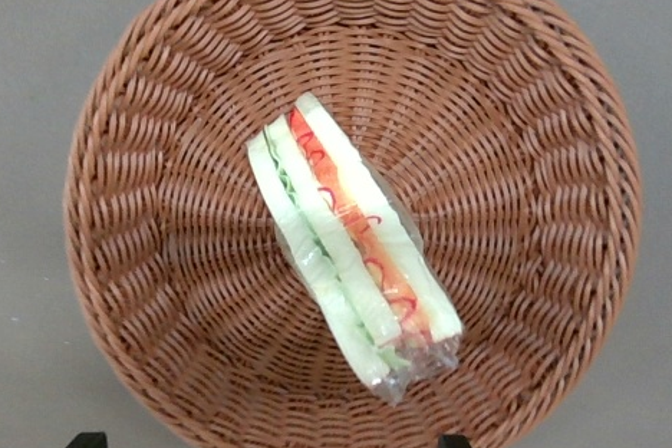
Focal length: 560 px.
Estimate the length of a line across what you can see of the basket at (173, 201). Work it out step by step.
Physical size ≈ 28.8 cm
Opposite edges: (65, 207), (639, 207)
Size in pixels = 639 - 65 = 574 px
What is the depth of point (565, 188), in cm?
30.0
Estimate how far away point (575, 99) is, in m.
0.270
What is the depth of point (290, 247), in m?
0.256
